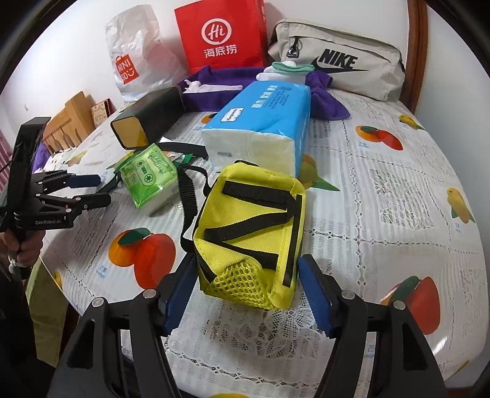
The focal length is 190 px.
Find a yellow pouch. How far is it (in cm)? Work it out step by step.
Position in the image: (247, 237)
Opposite edges: (196, 222), (300, 246)
Span in the image = √((300 − 196)² + (246 − 222)²) = 107 px
Physical span ≈ 7.2 cm
Distance from the camera = focal length × physical span / span in the image = 190 × 7.2 / 107 = 12.8 cm
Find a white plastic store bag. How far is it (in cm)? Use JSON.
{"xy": [145, 65], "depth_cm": 35.5}
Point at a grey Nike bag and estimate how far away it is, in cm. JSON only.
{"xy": [366, 66], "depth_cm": 28.2}
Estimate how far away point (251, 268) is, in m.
0.098
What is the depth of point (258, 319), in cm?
10.9
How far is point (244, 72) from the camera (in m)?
0.395
